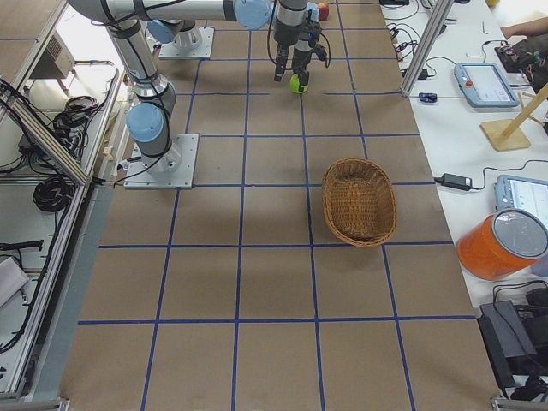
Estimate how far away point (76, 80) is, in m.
2.45
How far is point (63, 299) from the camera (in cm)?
178.0
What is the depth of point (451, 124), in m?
1.43
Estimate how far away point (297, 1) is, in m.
0.79
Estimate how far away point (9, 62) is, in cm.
149.7
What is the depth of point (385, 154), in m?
1.25
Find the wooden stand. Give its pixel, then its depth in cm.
(505, 134), 136.7 cm
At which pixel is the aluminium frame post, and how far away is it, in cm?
(438, 19), 110.2 cm
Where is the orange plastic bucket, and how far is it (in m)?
(505, 242), 0.922 m
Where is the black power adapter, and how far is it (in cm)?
(455, 181), 125.4 cm
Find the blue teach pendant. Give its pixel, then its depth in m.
(481, 85), 1.524 m
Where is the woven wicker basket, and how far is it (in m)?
(360, 199), 1.129 m
